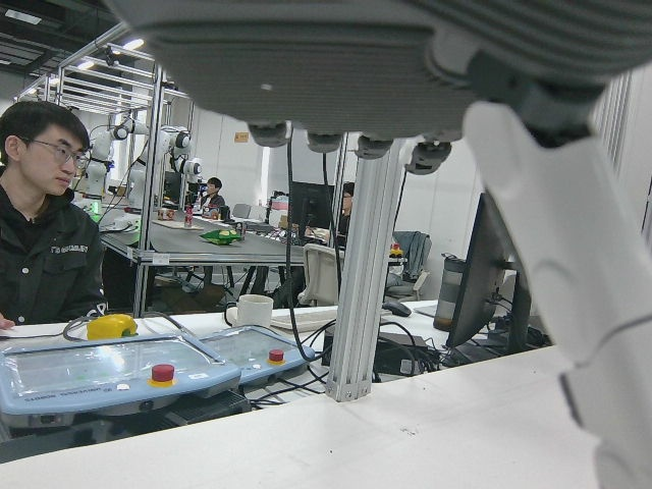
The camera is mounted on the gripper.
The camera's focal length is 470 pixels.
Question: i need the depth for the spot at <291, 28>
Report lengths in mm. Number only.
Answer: 81

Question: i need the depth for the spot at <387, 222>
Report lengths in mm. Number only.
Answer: 664

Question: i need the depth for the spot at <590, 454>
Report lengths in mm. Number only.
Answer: 605

